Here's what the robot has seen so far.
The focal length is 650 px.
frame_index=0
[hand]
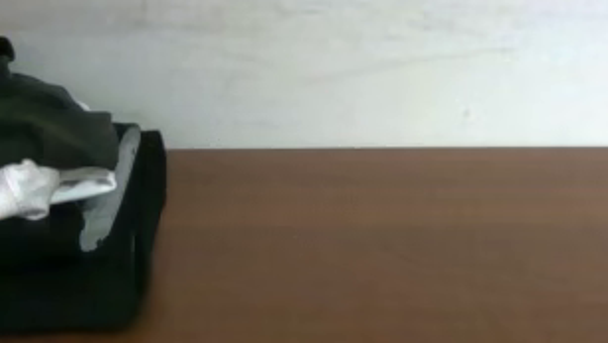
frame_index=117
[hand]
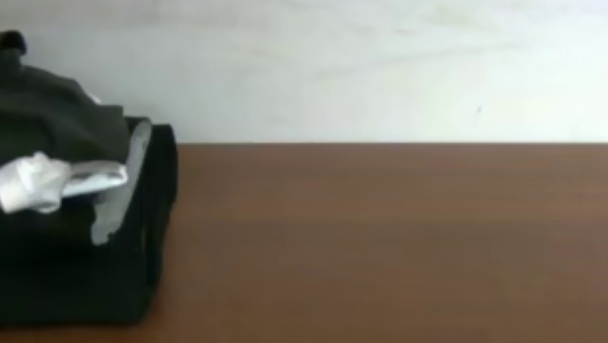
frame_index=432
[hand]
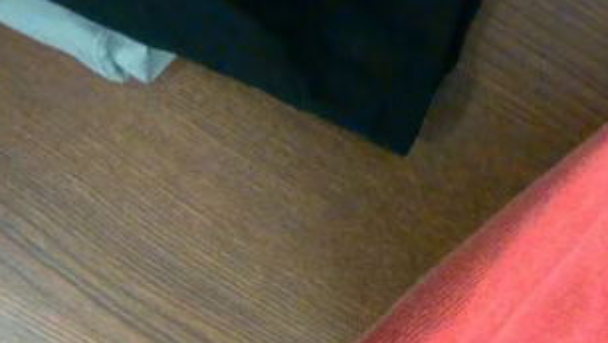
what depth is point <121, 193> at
284 mm.
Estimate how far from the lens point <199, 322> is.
281 mm.
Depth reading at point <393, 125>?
265 mm.
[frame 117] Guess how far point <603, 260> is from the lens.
437 mm.
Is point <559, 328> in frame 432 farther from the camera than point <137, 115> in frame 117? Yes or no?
No.
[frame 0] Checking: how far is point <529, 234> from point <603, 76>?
211 mm.
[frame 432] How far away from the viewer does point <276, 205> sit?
282 mm.
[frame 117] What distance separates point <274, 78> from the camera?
608 mm.
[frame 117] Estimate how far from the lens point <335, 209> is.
507 mm.
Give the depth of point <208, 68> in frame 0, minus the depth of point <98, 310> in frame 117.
239 mm.
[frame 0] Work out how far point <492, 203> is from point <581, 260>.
96 mm.
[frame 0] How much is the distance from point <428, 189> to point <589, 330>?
199 mm.
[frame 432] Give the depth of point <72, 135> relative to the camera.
285 mm.
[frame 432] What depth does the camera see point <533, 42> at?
284 mm.
